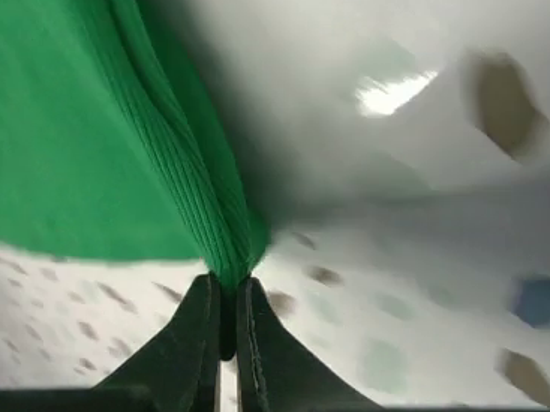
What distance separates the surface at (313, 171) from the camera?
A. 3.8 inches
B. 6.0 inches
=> B
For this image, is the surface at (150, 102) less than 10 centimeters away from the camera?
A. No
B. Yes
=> A
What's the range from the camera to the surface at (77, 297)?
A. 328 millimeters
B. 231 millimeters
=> A
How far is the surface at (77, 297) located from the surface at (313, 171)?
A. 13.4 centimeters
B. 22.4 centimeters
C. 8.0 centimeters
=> B
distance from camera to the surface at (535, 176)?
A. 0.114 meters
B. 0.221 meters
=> A
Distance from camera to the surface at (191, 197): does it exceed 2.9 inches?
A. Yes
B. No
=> A
